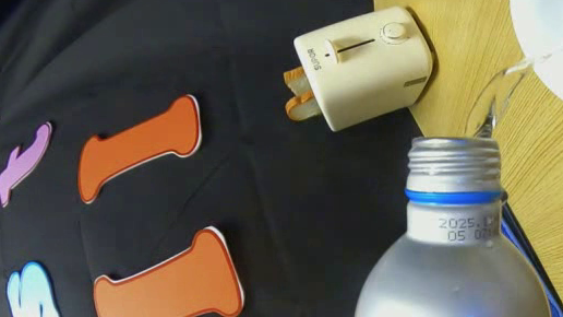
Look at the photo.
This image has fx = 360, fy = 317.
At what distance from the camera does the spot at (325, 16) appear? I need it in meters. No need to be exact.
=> Approximately 0.62 m
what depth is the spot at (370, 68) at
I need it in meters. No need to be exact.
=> Approximately 0.42 m
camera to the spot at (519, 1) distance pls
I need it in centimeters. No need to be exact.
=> Approximately 12 cm
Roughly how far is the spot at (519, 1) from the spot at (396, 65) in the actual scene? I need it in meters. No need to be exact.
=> Approximately 0.30 m
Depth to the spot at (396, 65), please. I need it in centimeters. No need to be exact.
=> Approximately 42 cm
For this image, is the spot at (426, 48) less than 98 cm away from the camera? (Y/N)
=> Y
